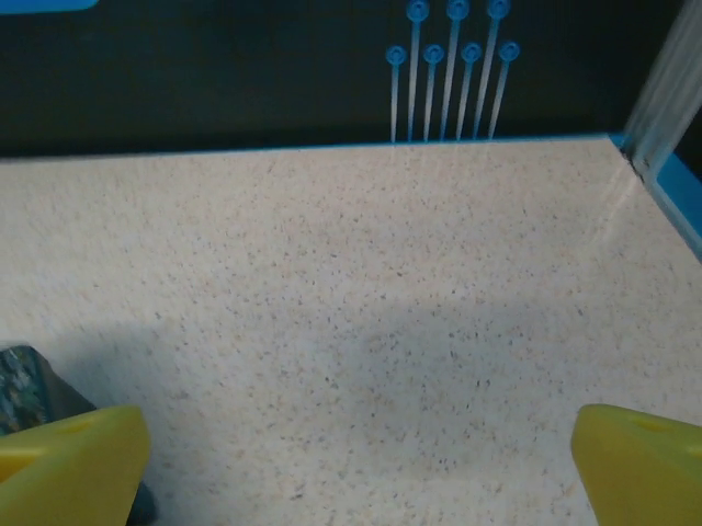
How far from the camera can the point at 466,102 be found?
463mm

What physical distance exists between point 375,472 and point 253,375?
0.103 metres

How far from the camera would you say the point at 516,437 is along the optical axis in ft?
0.846

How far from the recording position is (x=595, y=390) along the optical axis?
27.6 centimetres

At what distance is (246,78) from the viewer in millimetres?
441

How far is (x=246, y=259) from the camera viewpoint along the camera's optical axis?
0.365 metres

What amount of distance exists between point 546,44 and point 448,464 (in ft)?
1.312

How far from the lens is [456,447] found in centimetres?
25.6

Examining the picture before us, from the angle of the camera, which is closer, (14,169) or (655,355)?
(655,355)

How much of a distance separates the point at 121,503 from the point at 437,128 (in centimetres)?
47.2

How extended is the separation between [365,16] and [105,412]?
41.5 centimetres

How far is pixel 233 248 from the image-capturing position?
1.229 feet

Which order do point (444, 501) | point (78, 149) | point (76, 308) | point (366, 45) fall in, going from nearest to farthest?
point (444, 501), point (76, 308), point (366, 45), point (78, 149)

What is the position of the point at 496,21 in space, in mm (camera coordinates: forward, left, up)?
(404, -136, 234)

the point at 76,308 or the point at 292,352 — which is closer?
the point at 292,352

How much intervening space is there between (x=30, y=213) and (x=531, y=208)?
482 mm

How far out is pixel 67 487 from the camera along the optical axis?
0.231ft

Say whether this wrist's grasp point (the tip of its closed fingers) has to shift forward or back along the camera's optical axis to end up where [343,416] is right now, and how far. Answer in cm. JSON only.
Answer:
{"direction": "forward", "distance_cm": 17.8}

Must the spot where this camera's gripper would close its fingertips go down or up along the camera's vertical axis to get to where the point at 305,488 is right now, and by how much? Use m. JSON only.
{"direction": "down", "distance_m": 0.092}

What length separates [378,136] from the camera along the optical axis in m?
0.493

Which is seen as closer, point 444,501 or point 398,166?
point 444,501

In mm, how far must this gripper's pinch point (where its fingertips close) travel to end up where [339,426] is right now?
186

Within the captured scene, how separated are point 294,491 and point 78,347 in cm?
19.4

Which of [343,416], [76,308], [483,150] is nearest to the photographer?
[343,416]

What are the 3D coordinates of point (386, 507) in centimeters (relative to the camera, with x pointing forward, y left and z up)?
(23.6, -1.9, -13.3)

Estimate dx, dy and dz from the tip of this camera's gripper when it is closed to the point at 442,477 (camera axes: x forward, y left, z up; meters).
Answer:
(0.152, -0.050, -0.086)

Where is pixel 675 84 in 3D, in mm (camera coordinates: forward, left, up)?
(424, -322, 182)
